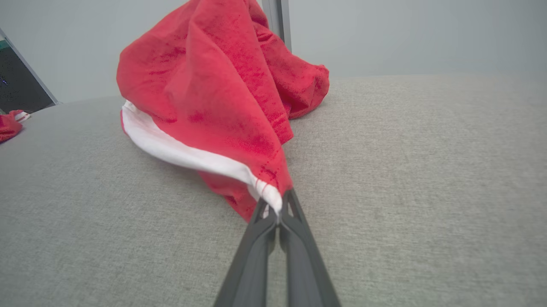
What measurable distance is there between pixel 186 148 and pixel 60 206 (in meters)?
0.126

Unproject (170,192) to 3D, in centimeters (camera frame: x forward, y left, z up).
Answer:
(16.4, 8.0, -1.6)

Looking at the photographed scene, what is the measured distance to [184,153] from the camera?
0.147m

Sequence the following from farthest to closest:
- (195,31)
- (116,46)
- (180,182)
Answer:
(116,46) > (180,182) > (195,31)

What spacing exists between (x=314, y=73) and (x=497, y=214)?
0.179 metres

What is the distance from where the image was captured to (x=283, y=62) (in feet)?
0.636

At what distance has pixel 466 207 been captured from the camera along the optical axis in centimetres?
12.4

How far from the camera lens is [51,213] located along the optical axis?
0.551ft

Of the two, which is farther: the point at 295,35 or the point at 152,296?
the point at 295,35

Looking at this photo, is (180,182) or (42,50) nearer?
(180,182)

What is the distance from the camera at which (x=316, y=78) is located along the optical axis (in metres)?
0.215

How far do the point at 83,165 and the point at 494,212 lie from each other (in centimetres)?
33.5

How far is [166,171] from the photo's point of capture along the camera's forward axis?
182mm

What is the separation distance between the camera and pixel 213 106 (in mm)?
135

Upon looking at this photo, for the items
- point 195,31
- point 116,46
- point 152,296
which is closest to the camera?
point 152,296

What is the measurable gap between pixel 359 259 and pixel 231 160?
0.296 feet

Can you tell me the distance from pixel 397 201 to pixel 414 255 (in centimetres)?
3.4

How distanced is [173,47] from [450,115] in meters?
0.261

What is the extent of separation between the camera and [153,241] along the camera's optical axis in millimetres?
137

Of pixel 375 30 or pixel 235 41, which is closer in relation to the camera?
pixel 235 41

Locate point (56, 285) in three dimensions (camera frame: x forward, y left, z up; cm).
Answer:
(12.6, 13.8, -7.3)

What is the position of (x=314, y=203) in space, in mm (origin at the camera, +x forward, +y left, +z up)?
(139, -27, -21)

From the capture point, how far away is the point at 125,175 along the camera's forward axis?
18.5 centimetres
